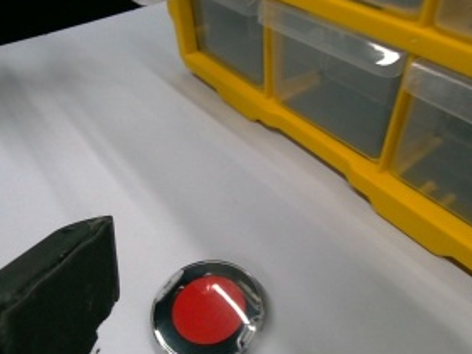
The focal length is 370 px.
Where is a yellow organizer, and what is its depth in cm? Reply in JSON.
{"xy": [295, 56], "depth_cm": 26.8}
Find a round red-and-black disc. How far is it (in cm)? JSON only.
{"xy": [208, 304], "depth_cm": 20.7}
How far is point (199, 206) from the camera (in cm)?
26.5
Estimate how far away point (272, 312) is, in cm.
20.8
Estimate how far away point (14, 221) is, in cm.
26.1
